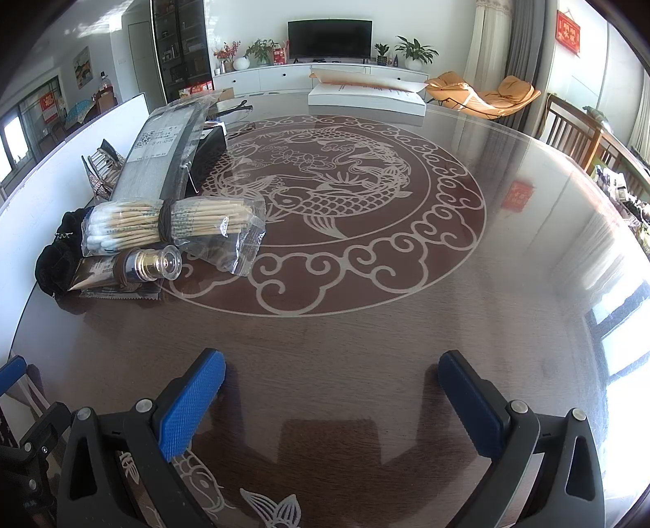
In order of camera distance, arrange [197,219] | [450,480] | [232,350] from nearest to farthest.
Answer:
[450,480]
[232,350]
[197,219]

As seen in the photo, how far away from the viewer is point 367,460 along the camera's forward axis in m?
0.081

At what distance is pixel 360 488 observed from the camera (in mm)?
72

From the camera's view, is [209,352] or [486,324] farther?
[486,324]

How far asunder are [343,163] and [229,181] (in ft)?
0.355

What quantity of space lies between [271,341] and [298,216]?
93mm

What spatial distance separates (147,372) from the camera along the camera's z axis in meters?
0.103

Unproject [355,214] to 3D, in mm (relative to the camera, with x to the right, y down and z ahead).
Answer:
(22, -35, 178)

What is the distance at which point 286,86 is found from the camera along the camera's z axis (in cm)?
225.0

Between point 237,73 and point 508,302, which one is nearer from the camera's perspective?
point 508,302

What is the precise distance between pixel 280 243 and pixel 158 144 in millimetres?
160

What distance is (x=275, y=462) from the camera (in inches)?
3.16

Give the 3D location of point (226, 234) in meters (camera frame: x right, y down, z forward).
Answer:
(-0.062, -0.019, 0.149)

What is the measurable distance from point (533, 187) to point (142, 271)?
400 millimetres

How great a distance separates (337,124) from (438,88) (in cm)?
177.4

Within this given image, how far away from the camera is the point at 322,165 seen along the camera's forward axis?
8.90 inches

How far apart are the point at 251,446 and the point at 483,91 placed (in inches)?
105.85

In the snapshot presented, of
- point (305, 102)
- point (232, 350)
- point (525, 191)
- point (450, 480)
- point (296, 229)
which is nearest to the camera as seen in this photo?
point (450, 480)

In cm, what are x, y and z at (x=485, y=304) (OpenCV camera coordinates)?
(9.6, 2.3, 12.8)

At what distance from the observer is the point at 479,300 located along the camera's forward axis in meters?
0.130

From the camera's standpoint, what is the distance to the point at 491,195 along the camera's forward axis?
8.08 inches

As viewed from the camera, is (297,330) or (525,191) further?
(525,191)

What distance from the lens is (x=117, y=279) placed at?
123 millimetres
